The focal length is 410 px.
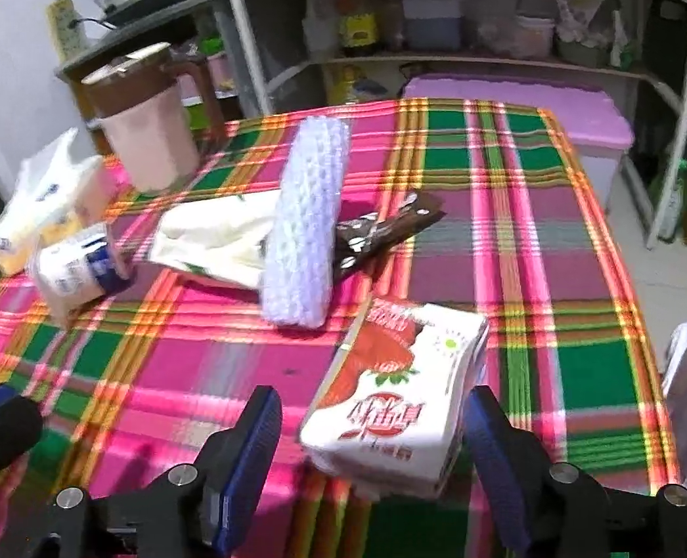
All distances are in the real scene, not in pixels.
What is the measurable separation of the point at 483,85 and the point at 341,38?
16.93 inches

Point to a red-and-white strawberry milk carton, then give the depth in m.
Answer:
(398, 398), 0.133 m

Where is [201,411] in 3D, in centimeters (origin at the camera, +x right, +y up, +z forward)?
(-7.1, -6.4, 18.4)

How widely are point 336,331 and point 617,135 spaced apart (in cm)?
79.9

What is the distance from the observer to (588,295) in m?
0.185

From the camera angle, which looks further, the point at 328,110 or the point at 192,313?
the point at 328,110

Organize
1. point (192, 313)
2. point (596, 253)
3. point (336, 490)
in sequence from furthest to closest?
1. point (192, 313)
2. point (596, 253)
3. point (336, 490)

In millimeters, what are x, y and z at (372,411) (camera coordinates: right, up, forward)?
(9, -44, 131)

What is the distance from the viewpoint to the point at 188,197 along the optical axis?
1.127 ft

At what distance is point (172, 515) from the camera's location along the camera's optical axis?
64 millimetres

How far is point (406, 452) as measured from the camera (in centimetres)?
11.7

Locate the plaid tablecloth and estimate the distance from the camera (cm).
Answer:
[537,274], 20.3 cm

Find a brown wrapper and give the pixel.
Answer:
(383, 234)

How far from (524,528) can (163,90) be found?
0.383 meters

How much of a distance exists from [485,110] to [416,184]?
0.469 ft

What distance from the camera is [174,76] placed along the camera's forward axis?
30.8 centimetres

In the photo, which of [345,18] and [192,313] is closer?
[192,313]

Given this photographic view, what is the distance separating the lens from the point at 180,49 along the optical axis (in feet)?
3.010

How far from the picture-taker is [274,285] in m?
0.191

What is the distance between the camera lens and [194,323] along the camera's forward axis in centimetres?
22.8
